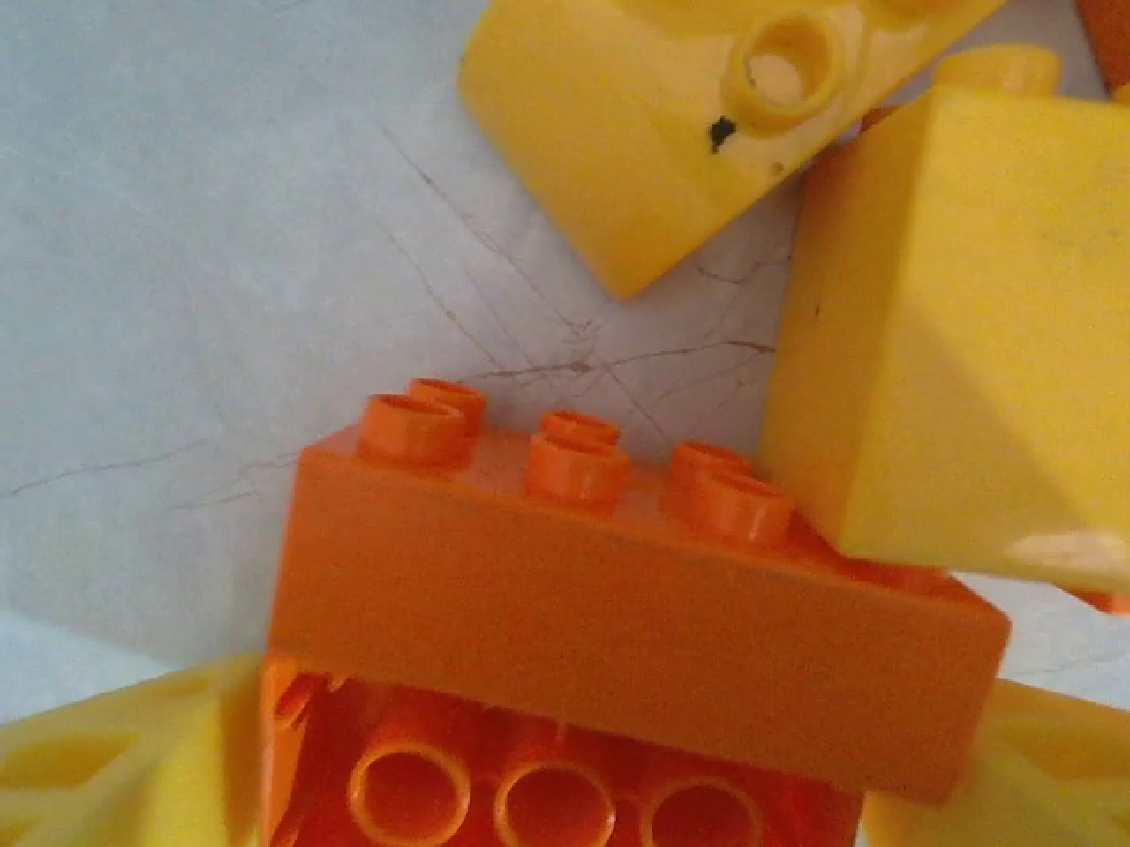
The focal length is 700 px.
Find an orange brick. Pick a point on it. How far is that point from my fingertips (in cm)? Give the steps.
Where the fingertips would meet: pixel (560, 688), depth ≈ 9.3 cm
Orange brick: pixel (618, 620), depth ≈ 5.9 cm
Ahead = object depth - fingertip depth = 5.9 - 9.3 = -3.4 cm
Right of the fingertips ≈ 0.5 cm
Down from the fingertips ≈ -1.9 cm
Straight-line distance = sqrt(ahead^2 + right^2 + down^2) = sqrt((-3.4)^2 + 0.5^2 + (-1.9)^2) = 3.9 cm
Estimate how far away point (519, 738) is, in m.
0.068
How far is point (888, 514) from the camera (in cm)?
5.7
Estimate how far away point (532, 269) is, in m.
0.086
